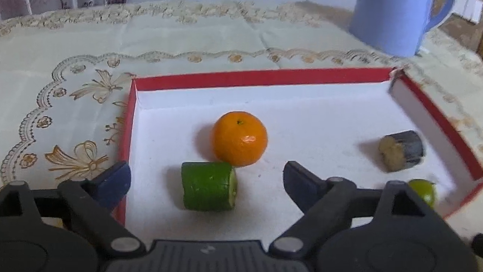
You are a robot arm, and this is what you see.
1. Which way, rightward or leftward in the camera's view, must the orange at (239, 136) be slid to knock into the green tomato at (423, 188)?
Rightward
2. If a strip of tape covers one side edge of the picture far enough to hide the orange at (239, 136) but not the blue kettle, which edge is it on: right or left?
Left
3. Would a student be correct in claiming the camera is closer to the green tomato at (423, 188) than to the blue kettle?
Yes
